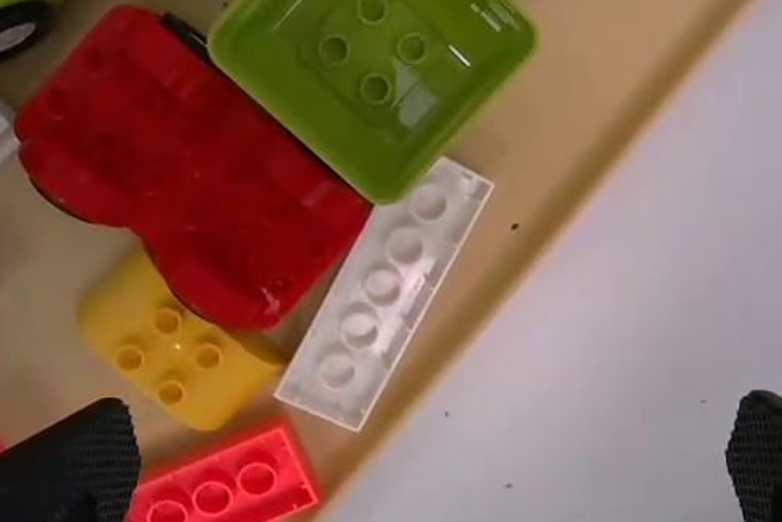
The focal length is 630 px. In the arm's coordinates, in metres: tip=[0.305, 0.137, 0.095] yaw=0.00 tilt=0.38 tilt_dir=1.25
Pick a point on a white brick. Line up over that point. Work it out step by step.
White brick: at (383, 294)
Going straight down, the gripper lands at: (393, 275)
Error right in the image ≈ -0.004 m
Error up in the image ≈ -0.006 m
Image right, in the arm's axes = (cos(yaw), sin(yaw)) = (cos(0.00), sin(0.00)) = (1.000, 0.000)
Image up, in the arm's axes = (-sin(yaw), cos(yaw)) = (0.000, 1.000)
Move = error right × image right + error up × image up = -0.004 × (1.000, 0.000) + (-0.006) × (0.000, 1.000) = (-0.004, -0.006) m
New position = tip + move = (0.305, 0.137) + (-0.004, -0.006) = (0.301, 0.131) m
Length of the move = √((-0.004)² + (-0.006)²) = 0.007 m
Lined up before moving (within 0.02 m)? 0.007 < 0.02, so yes
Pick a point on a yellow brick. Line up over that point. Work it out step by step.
Yellow brick: at (173, 348)
Going straight down, the gripper lands at: (393, 275)
Error right in the image ≈ -0.069 m
Error up in the image ≈ -0.019 m
Image right, in the arm's axes = (cos(yaw), sin(yaw)) = (cos(0.00), sin(0.00)) = (1.000, 0.000)
Image up, in the arm's axes = (-sin(yaw), cos(yaw)) = (0.000, 1.000)
Move = error right × image right + error up × image up = -0.069 × (1.000, 0.000) + (-0.019) × (0.000, 1.000) = (-0.069, -0.019) m
New position = tip + move = (0.305, 0.137) + (-0.069, -0.019) = (0.236, 0.118) m
Length of the move = √((-0.069)² + (-0.019)²) = 0.072 m
Lined up before moving (within 0.02 m)? 0.072 ≥ 0.02, so no
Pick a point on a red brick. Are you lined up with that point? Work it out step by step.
Red brick: at (222, 495)
Going straight down, the gripper lands at: (393, 275)
Error right in the image ≈ -0.060 m
Error up in the image ≈ -0.076 m
Image right, in the arm's axes = (cos(yaw), sin(yaw)) = (cos(0.00), sin(0.00)) = (1.000, 0.000)
Image up, in the arm's axes = (-sin(yaw), cos(yaw)) = (0.000, 1.000)
Move = error right × image right + error up × image up = -0.060 × (1.000, 0.000) + (-0.076) × (0.000, 1.000) = (-0.060, -0.076) m
New position = tip + move = (0.305, 0.137) + (-0.060, -0.076) = (0.245, 0.061) m
Length of the move = √((-0.060)² + (-0.076)²) = 0.097 m
Lined up (within 0.02 m)? 0.097 ≥ 0.02, so no
